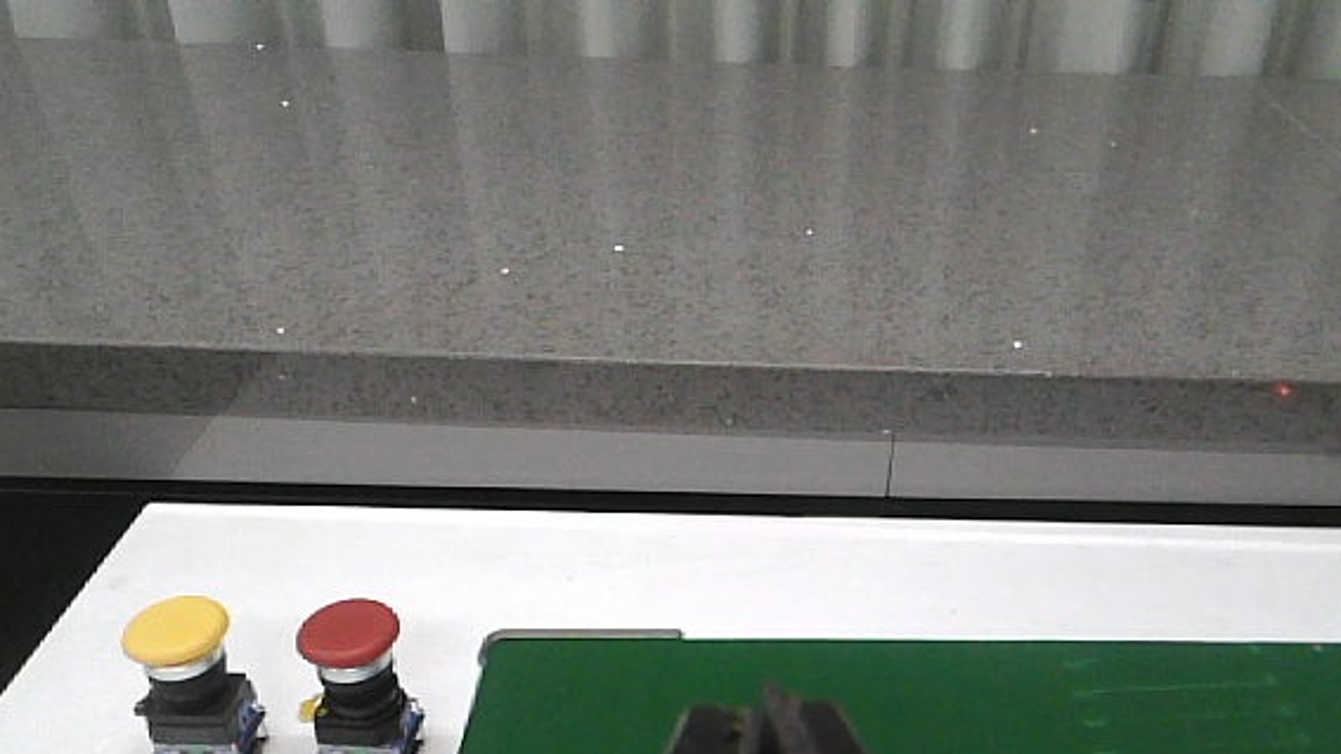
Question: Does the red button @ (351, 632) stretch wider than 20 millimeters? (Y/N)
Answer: Y

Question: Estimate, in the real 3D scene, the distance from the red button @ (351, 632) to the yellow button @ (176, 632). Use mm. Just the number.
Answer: 66

